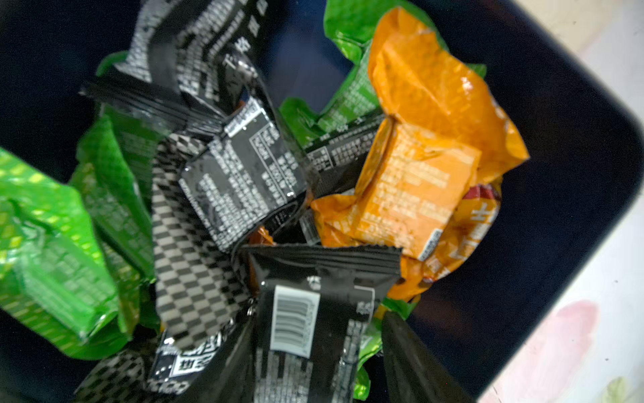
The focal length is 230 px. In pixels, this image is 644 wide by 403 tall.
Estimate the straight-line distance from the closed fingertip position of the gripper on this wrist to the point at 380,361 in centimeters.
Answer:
5.2

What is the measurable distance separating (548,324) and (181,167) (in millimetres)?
239

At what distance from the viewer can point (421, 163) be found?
2.92 inches

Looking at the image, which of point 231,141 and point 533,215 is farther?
point 533,215

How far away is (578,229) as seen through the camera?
0.082m

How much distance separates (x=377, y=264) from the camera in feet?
0.243

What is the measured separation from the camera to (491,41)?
0.076 metres

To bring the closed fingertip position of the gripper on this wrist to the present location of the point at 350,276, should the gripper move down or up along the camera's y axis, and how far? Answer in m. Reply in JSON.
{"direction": "up", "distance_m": 0.028}

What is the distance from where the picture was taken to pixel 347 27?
92 mm

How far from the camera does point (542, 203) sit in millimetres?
93

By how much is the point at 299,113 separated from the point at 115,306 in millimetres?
98

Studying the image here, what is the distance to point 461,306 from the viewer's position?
10.7 centimetres

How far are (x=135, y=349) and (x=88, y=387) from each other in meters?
0.014

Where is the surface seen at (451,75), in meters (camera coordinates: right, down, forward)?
(0.043, -0.037, 0.073)

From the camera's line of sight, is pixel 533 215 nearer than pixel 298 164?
No

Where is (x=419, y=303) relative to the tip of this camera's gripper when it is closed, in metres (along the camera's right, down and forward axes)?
(0.056, 0.004, 0.031)

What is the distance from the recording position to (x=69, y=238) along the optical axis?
76mm

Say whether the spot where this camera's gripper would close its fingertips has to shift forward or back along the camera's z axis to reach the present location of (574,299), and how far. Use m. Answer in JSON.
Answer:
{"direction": "forward", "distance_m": 0.057}

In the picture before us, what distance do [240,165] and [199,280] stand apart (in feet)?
0.124

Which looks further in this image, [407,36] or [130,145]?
[130,145]

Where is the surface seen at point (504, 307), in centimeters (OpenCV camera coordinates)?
(7.6, 4.2, 9.2)

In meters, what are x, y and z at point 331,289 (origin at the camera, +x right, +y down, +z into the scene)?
(0.004, 0.026, 0.070)

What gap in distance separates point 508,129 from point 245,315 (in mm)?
110

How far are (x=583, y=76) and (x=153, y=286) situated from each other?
16.2cm

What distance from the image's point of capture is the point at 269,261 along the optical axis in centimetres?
7.5
